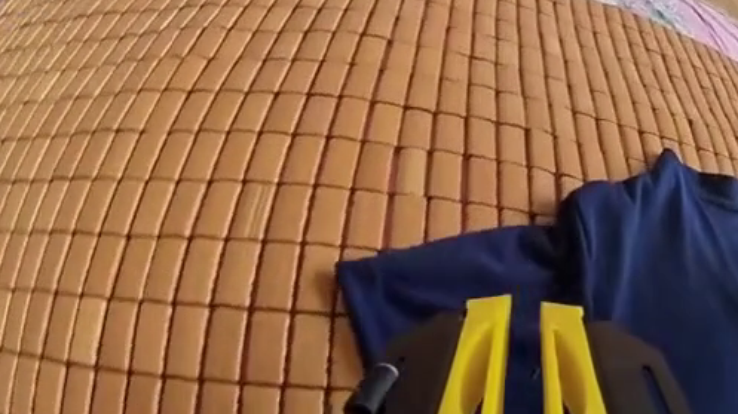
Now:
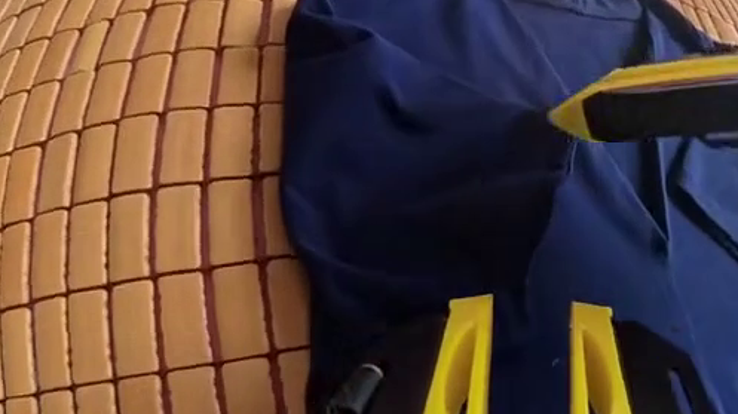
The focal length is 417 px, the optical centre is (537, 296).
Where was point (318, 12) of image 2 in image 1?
[600, 206]
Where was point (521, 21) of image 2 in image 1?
[716, 225]
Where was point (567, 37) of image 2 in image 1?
out of view
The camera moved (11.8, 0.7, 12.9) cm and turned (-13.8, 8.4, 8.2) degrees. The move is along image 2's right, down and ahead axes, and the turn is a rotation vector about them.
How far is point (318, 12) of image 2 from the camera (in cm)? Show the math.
In image 1: (600, 206)
Lens distortion: too large to triangulate
Depth ≈ 19.5 cm
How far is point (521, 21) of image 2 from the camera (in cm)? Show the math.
In image 1: (716, 225)
Lens distortion: too large to triangulate
Depth ≈ 26.3 cm
